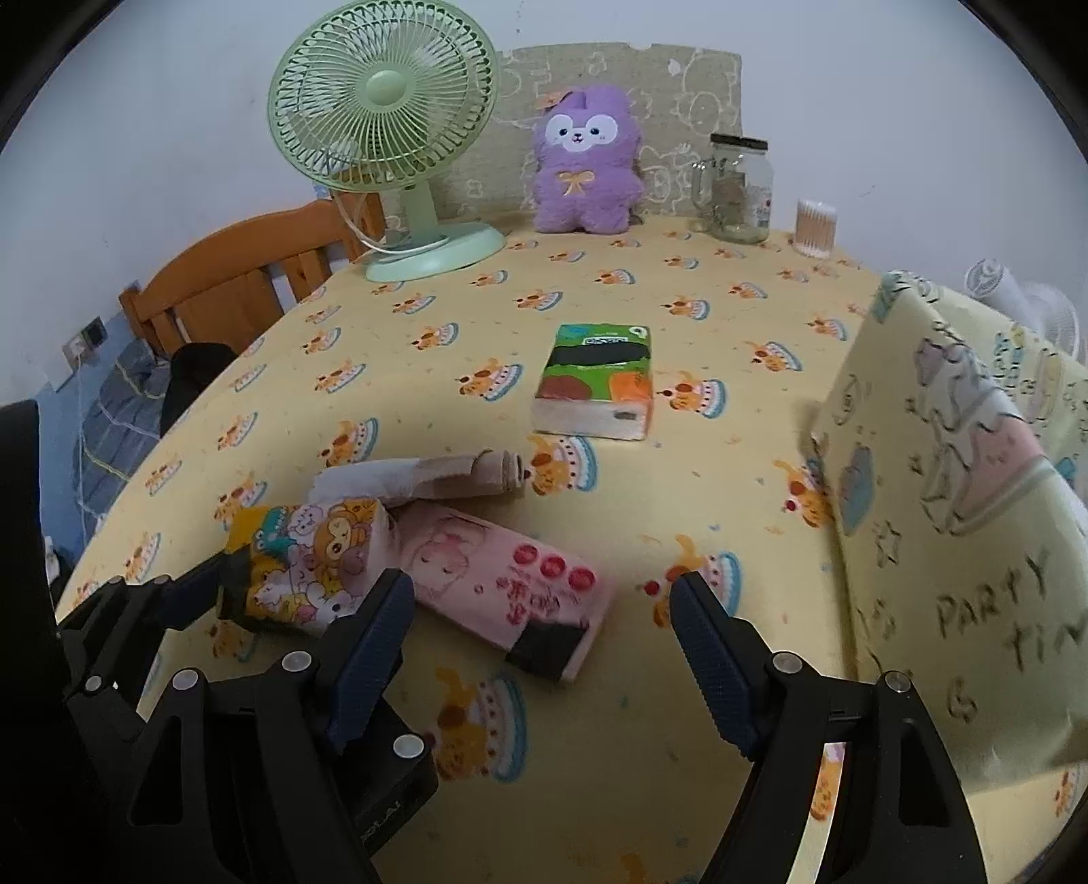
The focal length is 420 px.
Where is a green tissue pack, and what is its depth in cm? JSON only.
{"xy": [596, 388], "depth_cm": 18.6}
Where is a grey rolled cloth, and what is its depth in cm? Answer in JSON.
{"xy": [422, 480], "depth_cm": 16.2}
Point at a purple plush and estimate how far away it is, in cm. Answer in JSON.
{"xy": [585, 160], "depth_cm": 39.5}
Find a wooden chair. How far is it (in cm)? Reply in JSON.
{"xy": [225, 286], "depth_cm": 65.2}
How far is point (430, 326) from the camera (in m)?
0.307
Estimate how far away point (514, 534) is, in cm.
15.1
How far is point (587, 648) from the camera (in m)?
0.123
